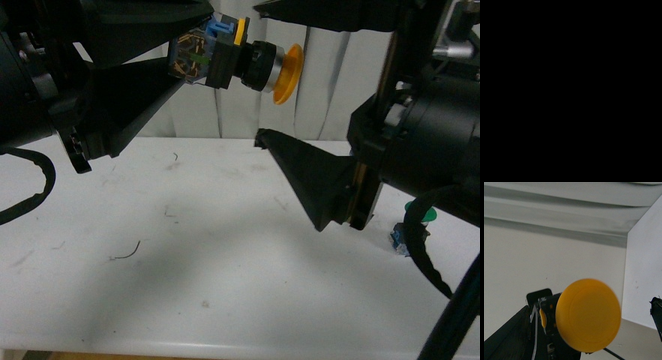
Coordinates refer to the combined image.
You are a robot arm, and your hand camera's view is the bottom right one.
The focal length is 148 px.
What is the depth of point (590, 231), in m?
0.833
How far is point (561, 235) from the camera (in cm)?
83.5
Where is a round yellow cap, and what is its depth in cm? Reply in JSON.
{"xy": [587, 313], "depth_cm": 8.0}
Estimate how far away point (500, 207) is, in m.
0.671
